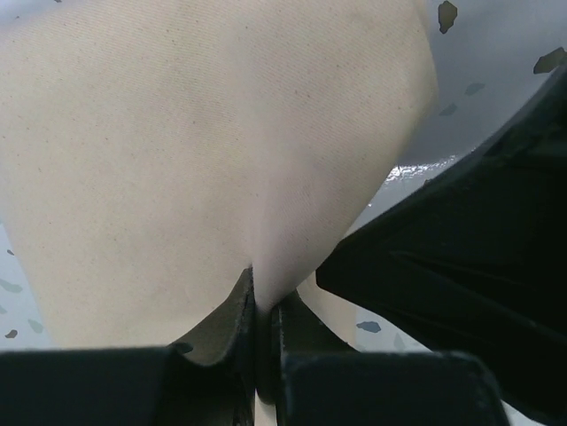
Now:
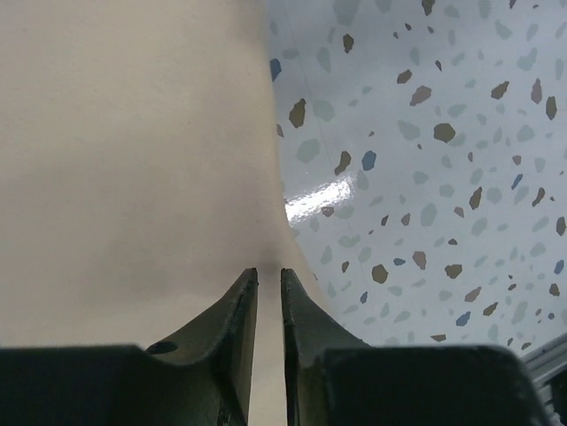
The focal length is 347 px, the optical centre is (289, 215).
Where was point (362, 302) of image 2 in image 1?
hidden
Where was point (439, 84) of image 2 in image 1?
out of view
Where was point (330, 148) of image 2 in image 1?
[407, 176]
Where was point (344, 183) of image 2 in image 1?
hidden
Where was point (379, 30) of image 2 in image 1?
out of view
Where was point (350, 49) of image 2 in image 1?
[449, 26]
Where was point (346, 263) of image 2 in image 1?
hidden
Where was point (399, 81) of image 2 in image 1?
[537, 69]
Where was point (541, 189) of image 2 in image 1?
out of view
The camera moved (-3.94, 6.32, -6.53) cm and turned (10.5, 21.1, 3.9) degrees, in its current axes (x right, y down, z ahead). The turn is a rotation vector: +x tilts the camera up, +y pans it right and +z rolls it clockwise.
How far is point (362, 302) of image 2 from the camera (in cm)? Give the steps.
Same point in image 1: hidden, so can't triangulate
Depth by eye ≈ 30.2 cm
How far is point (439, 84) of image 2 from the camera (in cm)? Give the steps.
Same point in image 1: out of view, so can't triangulate
Depth by eye ≈ 27.3 cm
